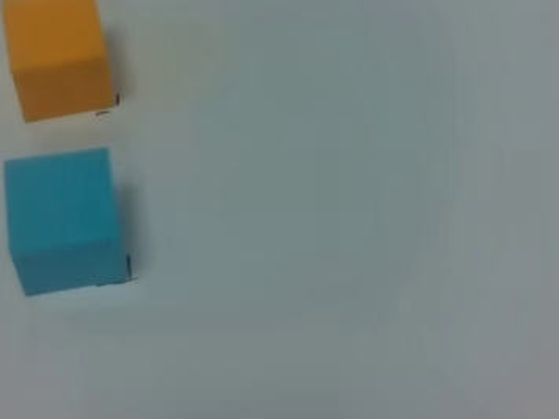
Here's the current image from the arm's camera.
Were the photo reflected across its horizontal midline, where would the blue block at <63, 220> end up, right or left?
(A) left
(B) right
(A) left
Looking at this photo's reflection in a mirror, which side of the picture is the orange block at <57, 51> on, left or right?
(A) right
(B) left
(A) right
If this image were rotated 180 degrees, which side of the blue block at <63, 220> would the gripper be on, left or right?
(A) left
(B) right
(A) left
